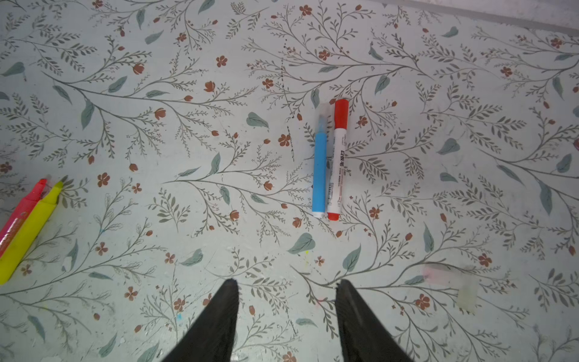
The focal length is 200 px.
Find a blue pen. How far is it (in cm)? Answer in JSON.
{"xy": [318, 199], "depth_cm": 24.0}
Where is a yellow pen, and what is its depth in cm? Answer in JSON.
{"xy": [49, 205], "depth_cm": 24.2}
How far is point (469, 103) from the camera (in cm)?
27.7
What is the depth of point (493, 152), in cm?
26.5
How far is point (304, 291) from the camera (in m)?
0.234
